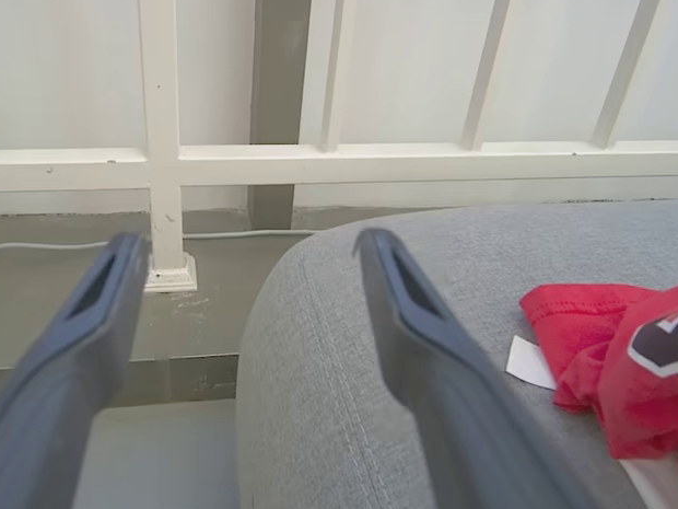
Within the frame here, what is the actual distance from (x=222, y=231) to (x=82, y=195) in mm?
246

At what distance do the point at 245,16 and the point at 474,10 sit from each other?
0.364 m

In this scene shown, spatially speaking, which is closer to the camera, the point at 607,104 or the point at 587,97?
the point at 607,104

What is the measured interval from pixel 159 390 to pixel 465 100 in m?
0.688

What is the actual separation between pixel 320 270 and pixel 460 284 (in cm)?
8.5

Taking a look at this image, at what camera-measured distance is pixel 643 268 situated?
0.338 meters

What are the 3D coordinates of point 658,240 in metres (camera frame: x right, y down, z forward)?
(0.195, -0.010, 0.371)

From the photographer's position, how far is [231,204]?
938 mm

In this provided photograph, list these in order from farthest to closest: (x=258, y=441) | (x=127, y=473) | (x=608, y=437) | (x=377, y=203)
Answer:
(x=377, y=203) > (x=127, y=473) > (x=258, y=441) > (x=608, y=437)

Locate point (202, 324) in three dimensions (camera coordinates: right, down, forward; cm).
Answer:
(-16.7, 8.8, 65.2)

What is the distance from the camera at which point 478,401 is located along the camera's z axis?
0.256 ft

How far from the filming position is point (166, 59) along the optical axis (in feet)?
1.777

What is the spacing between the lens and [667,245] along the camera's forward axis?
0.363 metres

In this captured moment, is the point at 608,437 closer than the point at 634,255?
Yes

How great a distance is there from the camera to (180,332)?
24.94 inches

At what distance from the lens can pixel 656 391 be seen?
18.5 centimetres

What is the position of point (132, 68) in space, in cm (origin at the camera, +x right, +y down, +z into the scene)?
(-31.7, -28.9, 77.0)

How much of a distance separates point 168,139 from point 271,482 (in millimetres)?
420

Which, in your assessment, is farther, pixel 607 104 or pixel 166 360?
pixel 607 104

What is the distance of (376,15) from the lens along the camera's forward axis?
831 millimetres

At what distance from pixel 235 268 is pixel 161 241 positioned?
0.125 m

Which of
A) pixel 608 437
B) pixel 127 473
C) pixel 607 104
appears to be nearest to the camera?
pixel 608 437

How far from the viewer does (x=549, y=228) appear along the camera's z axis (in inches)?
14.78
